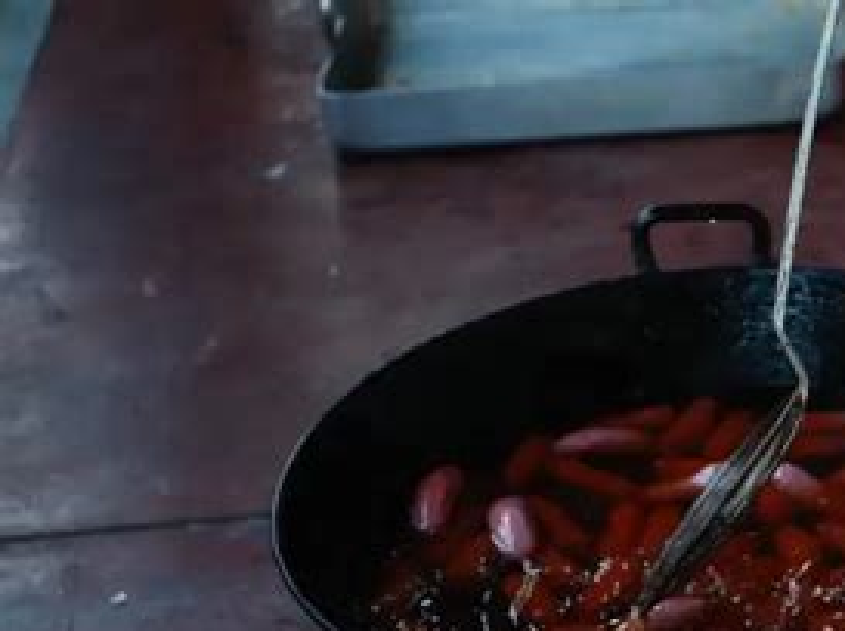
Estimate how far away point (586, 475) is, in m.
2.936
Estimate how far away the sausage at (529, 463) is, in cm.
295.7
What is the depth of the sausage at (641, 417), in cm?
298.8
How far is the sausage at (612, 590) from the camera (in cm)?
282.4
